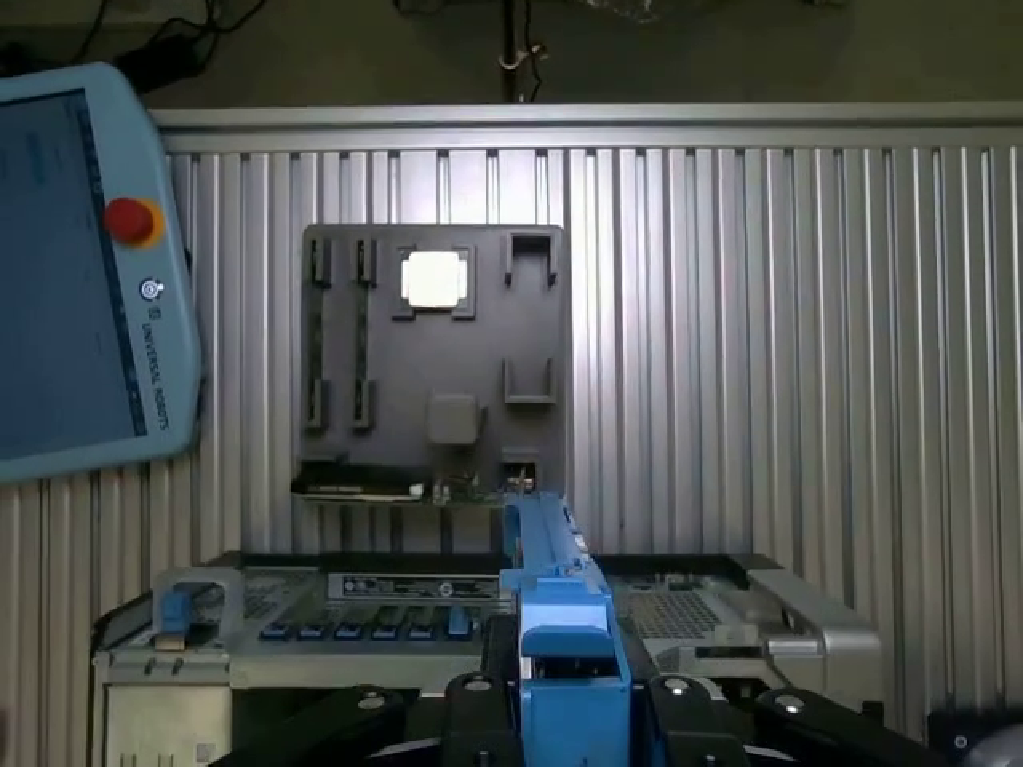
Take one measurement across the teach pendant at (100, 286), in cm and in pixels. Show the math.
Physical span ≈ 29.6 cm
Endpoints: (100, 63), (100, 467)
Apparent span = 467 - 63 = 404 px
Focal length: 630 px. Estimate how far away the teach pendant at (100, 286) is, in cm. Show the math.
Depth = focal length * physical span / apparent span = 630 * 29.6 / 404 = 46.2 cm
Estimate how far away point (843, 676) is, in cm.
32.4
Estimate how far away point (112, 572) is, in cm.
49.2
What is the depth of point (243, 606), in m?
0.36
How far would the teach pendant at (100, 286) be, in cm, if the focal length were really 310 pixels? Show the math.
Depth = focal length * physical span / apparent span = 310 * 29.6 / 404 = 22.7 cm
